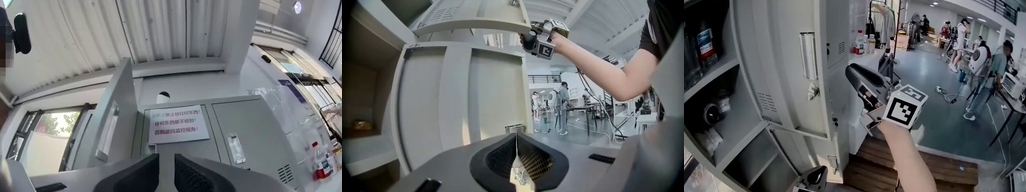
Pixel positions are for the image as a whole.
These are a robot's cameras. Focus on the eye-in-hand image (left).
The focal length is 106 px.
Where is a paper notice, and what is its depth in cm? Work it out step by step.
Location: (178, 125)
Edge pixels: (150, 127), (205, 121)
Apparent span = √((205 - 150)² + (127 - 121)²) = 55 px
Physical span ≈ 21.3 cm
Distance = focal length × physical span / apparent span = 106 × 21.3 / 55 = 41.1 cm
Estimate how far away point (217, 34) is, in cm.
115.0
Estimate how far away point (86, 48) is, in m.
1.153
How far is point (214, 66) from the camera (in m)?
1.290
